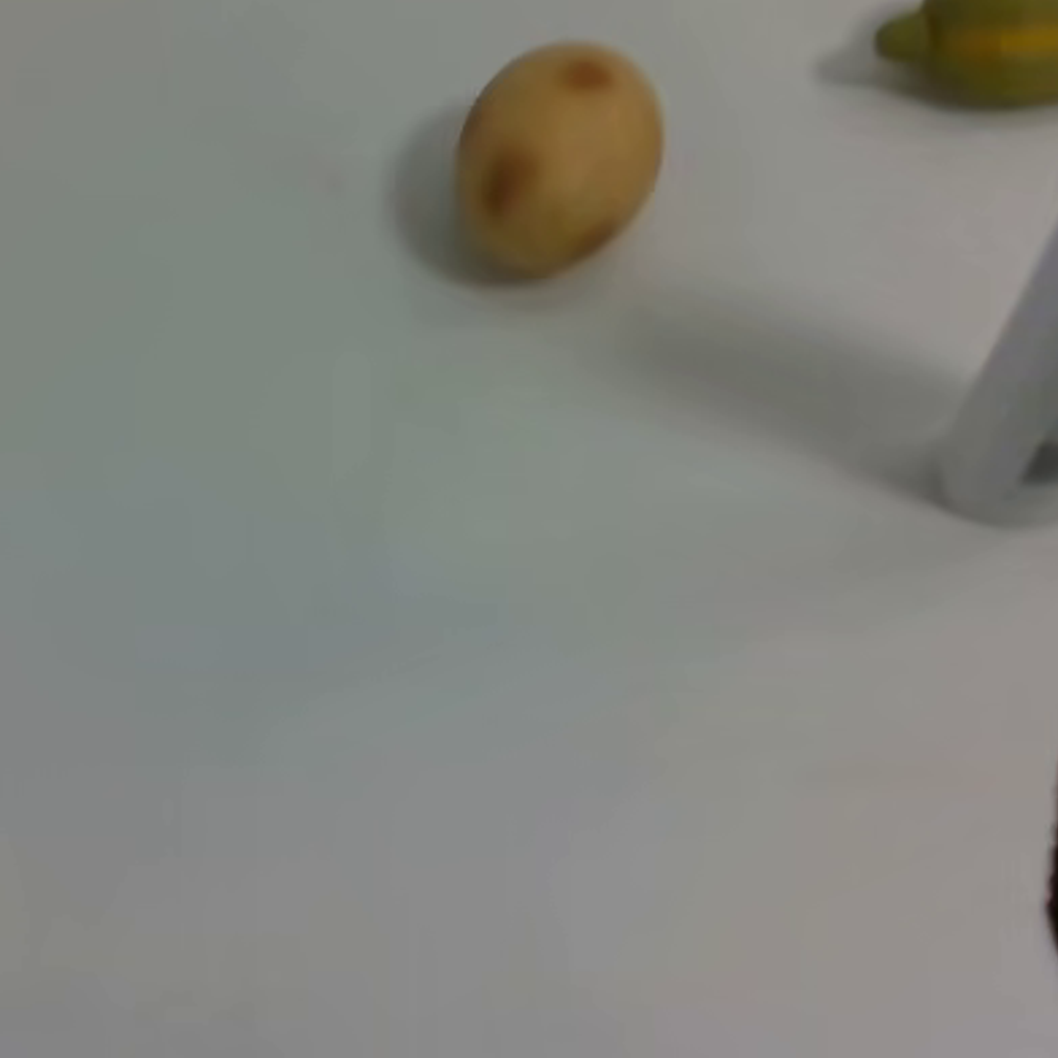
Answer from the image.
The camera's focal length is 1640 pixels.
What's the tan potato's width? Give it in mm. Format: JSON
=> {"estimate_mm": 58}
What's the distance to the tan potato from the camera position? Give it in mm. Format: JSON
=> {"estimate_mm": 451}
